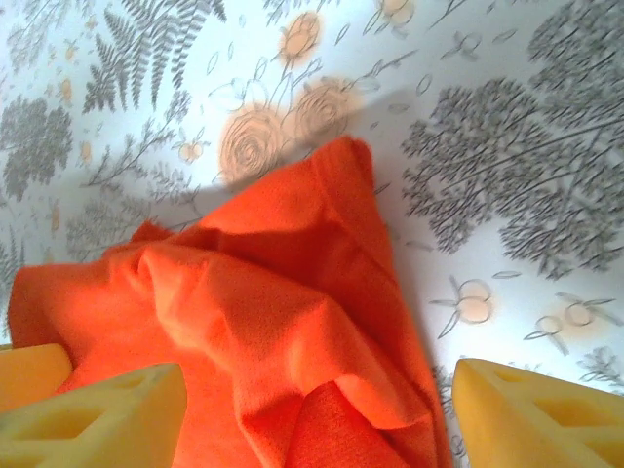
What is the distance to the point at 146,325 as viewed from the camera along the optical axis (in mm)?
163

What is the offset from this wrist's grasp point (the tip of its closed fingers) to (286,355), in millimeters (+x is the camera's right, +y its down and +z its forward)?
(-11, 5, 33)

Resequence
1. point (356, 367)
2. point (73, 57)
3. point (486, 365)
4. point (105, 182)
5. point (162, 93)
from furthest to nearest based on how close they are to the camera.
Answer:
1. point (73, 57)
2. point (105, 182)
3. point (162, 93)
4. point (356, 367)
5. point (486, 365)

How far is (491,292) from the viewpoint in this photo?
0.128m

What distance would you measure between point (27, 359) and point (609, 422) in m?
0.182

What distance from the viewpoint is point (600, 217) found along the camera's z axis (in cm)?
11.3

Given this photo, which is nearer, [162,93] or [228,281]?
[228,281]

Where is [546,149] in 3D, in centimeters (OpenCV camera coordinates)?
(7.4, -2.7, 12.0)

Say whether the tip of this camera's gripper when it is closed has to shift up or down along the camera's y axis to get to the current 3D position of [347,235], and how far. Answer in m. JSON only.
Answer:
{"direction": "up", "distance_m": 0.035}

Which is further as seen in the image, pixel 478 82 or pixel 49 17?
pixel 49 17

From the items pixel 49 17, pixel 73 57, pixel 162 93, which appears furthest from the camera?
pixel 49 17

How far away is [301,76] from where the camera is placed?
170 millimetres

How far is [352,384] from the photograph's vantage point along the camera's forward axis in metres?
0.120

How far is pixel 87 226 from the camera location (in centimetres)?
26.3

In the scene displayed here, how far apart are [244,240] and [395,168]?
6.5 centimetres

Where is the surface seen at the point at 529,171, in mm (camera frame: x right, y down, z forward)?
(70, -20, 123)

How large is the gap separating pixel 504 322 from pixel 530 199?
4.1cm

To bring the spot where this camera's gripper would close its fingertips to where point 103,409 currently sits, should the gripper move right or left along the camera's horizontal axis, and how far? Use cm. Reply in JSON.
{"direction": "left", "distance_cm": 4.0}

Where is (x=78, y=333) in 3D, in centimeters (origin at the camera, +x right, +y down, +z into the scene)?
(-10.6, 4.5, 16.8)

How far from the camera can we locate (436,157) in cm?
13.9

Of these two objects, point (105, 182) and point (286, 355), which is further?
point (105, 182)

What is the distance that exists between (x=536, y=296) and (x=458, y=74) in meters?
0.081

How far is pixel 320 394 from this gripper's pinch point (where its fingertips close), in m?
0.040

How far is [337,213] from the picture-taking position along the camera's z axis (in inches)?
5.42

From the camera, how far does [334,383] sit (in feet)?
0.418

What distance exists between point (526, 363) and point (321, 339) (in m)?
0.067
